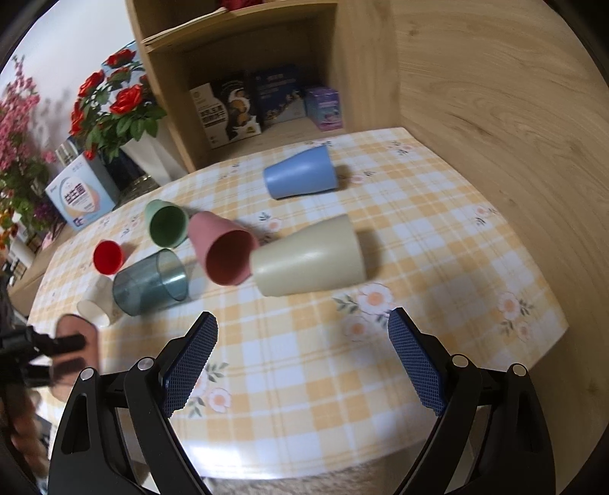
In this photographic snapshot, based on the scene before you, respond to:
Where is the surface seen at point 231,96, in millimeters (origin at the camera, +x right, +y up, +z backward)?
(-204, 461, -559)

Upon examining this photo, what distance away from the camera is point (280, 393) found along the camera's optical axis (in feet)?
0.62

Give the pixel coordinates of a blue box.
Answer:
[82, 196]

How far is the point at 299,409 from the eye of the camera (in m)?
0.17

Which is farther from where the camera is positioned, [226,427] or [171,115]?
[171,115]

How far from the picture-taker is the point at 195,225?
28.1 centimetres

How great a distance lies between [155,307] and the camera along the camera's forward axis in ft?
0.82

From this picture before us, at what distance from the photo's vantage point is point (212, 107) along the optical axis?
572 millimetres

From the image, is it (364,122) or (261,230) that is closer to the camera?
(261,230)

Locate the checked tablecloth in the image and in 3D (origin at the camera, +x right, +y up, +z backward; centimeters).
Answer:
(437, 247), at (17.1, 0.7, -26.0)

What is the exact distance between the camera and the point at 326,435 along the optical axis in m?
0.16

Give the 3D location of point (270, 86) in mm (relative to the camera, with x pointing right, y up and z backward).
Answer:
(-98, 533, -614)

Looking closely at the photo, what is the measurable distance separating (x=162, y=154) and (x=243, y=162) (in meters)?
0.22

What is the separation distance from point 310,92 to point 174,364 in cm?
69.1

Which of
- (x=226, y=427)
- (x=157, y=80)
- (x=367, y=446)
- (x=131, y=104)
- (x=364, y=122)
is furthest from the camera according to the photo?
(x=364, y=122)

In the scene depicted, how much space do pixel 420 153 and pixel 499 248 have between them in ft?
0.88

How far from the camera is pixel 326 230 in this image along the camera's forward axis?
214mm

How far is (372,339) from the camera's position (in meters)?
0.21

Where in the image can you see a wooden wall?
(495, 95)

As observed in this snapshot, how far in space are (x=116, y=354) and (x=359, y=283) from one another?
0.34 metres

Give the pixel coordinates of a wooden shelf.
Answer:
(254, 47)

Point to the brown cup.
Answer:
[91,360]
